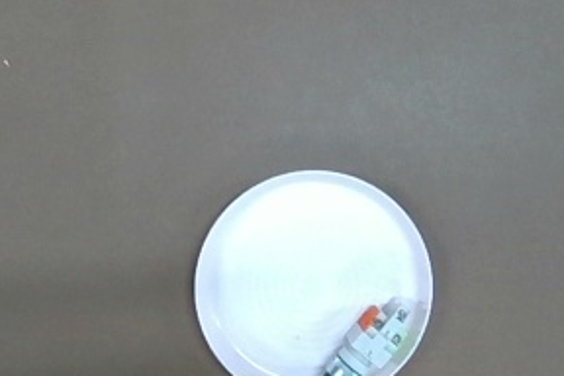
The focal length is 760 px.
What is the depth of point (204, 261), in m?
0.59
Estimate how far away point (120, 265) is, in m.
0.60
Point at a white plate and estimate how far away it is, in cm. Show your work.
Pixel: (314, 247)
Endpoints: (194, 287), (431, 287)
Apparent size = 431 − 194 = 237 px
Actual size ≈ 18.6 cm
Depth = focal length × actual size ÷ apparent size = 760 × 18.6 ÷ 237 = 59.6 cm
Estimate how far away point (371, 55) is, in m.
0.59
